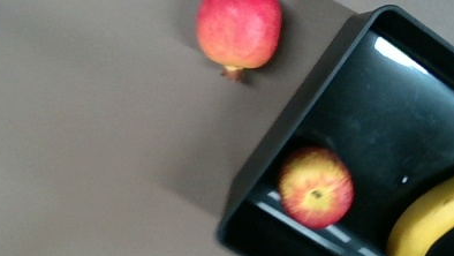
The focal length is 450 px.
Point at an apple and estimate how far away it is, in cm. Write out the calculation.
Location: (316, 181)
Endpoints: (303, 147), (327, 225)
Size in pixels = √((327 − 303)² + (225 − 147)²) = 82 px
True size ≈ 7.7 cm
Distance = focal length × true size ÷ size in pixels = 450 × 7.7 ÷ 82 = 42.3 cm
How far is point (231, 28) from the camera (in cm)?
36.5
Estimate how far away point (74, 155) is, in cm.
47.8
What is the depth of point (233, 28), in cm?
36.5
